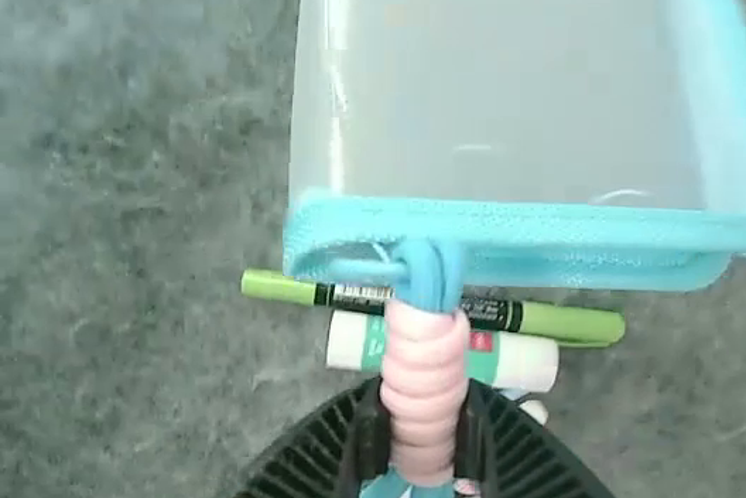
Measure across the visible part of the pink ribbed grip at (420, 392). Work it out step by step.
Physical span ≈ 1.7 cm
Opposite edges: (380, 391), (465, 395)
Span in pixels = √((465 − 380)² + (395 − 391)²) = 85 px
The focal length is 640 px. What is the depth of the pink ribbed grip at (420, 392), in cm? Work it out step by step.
Depth = focal length × physical span ÷ span in pixels = 640 × 1.7 ÷ 85 = 12.8 cm
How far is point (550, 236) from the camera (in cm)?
13.7
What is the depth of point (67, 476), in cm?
23.0
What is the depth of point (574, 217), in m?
0.137
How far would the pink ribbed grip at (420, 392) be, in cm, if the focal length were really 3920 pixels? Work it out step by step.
Depth = focal length × physical span ÷ span in pixels = 3920 × 1.7 ÷ 85 = 78.4 cm
